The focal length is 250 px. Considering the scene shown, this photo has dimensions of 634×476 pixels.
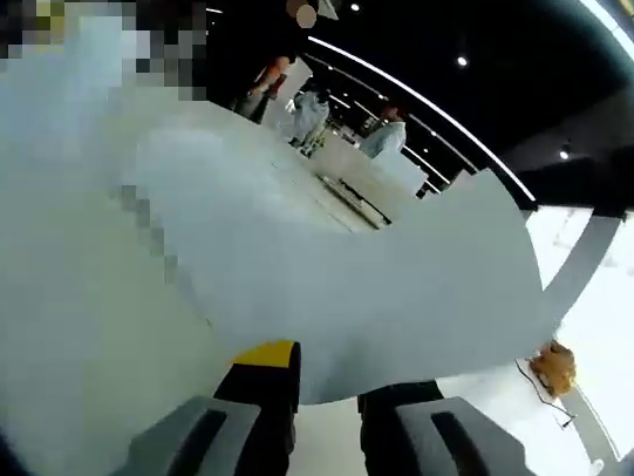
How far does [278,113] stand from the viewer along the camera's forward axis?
1512 millimetres

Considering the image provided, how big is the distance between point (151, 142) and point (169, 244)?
16.0 centimetres

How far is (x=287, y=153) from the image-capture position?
82.9cm

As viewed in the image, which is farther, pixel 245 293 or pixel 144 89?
pixel 144 89

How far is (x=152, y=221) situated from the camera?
13.4 centimetres

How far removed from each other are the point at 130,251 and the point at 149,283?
22 mm

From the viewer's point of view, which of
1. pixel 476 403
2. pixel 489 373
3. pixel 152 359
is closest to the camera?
pixel 152 359

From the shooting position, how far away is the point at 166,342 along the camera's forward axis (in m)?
0.084

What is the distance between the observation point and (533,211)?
3.117 meters

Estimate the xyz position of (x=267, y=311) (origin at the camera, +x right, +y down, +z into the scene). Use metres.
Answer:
(-0.030, 0.045, 0.144)

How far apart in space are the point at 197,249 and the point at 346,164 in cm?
65.5

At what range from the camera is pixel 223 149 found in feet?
1.178

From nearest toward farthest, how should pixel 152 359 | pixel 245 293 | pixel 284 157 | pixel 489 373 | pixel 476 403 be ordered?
pixel 152 359, pixel 245 293, pixel 476 403, pixel 489 373, pixel 284 157

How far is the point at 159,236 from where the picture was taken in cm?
13.0

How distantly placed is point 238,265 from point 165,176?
11.0 centimetres

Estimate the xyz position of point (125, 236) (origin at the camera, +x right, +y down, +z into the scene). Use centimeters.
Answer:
(-10.7, 0.0, 10.8)

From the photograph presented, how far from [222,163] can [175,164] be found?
0.329ft

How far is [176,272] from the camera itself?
119 millimetres

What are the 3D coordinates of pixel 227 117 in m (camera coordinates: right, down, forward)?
(-0.274, -0.361, 0.652)

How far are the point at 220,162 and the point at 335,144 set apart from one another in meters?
0.483

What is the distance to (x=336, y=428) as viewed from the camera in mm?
98

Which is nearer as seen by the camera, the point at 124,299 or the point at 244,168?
the point at 124,299

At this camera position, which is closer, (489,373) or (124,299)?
(124,299)
